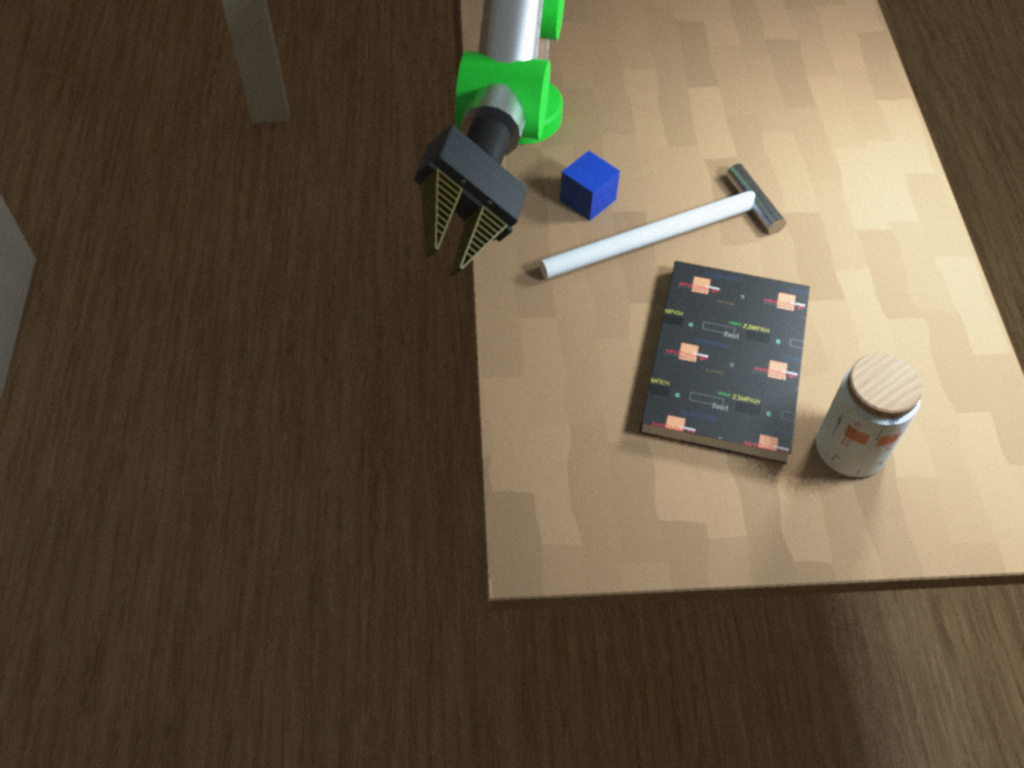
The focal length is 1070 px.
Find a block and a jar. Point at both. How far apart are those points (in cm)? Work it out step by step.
Block: pixel (589, 185), depth ≈ 138.1 cm
Jar: pixel (869, 414), depth ≈ 111.1 cm
Difference across the image ≈ 39.4 cm
Depth difference = 138.1 - 111.1 = 27.0 cm
Straight-line distance = √(difference across the image² + depth difference²) = √(39.4² + 27.0²) = 47.8 cm
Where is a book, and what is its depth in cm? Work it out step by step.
Position in the image: (728, 362)
Edge pixels: (657, 346), (799, 375)
Span in the image = √((799 - 657)² + (375 - 346)²) = 145 px
Physical span ≈ 16.9 cm
Distance from the camera = focal length × physical span / span in the image = 1070 × 16.9 / 145 = 124.7 cm
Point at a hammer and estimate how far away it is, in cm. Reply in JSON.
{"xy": [674, 225], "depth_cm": 138.6}
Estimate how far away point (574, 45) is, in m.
1.62
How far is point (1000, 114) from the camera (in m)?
2.69
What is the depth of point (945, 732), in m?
1.83
